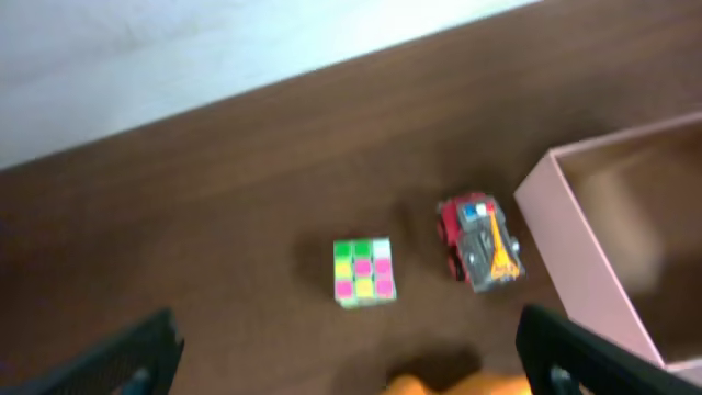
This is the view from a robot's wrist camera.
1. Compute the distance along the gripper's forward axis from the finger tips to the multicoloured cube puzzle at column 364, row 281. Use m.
Looks like 0.200 m.
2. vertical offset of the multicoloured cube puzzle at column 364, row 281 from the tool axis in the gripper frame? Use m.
Move the gripper 0.149 m down.
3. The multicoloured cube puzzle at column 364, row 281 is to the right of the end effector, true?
Yep.
